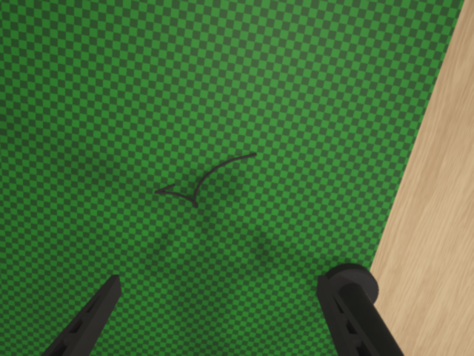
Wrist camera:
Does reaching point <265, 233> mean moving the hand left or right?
right

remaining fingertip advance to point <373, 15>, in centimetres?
roughly 29.0 cm

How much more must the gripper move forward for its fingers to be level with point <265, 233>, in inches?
roughly 10.9 in

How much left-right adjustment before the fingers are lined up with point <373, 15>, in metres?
0.185 m to the right

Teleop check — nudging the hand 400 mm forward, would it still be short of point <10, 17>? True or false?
false

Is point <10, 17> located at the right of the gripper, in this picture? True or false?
false

